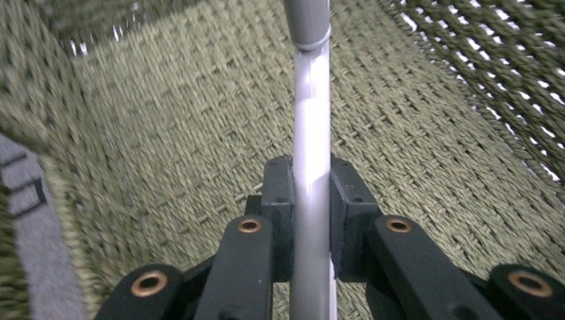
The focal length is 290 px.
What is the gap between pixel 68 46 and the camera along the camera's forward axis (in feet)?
0.724

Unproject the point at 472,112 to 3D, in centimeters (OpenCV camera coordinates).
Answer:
(13.9, -3.5, 21.0)

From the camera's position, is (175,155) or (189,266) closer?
(189,266)

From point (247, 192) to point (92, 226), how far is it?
0.087 meters

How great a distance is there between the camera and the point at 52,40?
197 mm

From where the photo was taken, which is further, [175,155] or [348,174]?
[175,155]

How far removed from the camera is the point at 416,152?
0.200m

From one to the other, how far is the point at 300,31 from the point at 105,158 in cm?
16.1

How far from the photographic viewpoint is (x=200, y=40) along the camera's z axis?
0.229m

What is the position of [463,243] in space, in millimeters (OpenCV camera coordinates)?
(113, 52, 180)

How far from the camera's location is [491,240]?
18.1 cm

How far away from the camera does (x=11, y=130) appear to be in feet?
0.346

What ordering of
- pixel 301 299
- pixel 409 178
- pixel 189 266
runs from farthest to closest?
pixel 409 178, pixel 189 266, pixel 301 299

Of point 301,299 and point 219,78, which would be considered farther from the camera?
point 219,78

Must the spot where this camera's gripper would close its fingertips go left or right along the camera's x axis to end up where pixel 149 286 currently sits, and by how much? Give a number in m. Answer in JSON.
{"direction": "left", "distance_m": 0.037}

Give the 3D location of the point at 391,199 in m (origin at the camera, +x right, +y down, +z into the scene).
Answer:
(0.071, 0.026, 0.189)

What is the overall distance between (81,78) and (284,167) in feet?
0.646

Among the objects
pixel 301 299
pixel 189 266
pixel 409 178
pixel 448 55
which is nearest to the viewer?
pixel 301 299

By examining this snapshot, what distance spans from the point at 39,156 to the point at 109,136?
0.083 m

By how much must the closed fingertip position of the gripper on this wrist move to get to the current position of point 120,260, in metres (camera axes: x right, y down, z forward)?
(-0.087, 0.041, 0.024)

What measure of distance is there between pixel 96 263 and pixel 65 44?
190mm

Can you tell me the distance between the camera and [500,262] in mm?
176

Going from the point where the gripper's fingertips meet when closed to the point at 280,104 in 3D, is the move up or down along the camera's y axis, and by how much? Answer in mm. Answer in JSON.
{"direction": "up", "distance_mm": 48}

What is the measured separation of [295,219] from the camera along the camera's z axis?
9.4cm

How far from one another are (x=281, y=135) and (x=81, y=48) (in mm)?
172

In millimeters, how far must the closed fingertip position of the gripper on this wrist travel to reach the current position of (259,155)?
88

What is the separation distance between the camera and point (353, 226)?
0.077m
